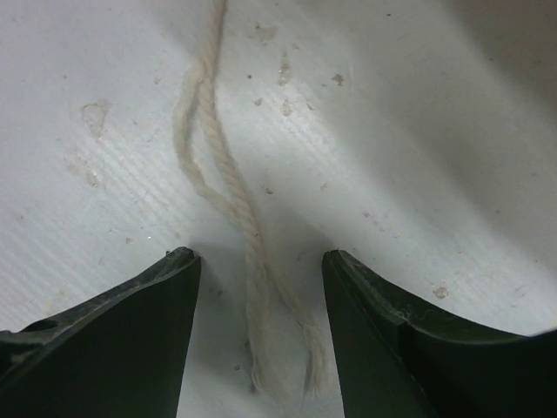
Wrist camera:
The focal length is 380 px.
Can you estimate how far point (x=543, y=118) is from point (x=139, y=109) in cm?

About 15.7 cm apart.

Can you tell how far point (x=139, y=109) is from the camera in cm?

Looks like 14.5 cm.

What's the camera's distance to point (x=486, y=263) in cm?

It's 15.4 cm away.

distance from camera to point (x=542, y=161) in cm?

The camera is 14.9 cm from point (x=542, y=161).

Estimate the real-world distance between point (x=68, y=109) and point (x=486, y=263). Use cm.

~17.8 cm

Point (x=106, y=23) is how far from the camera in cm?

About 14.1 cm.

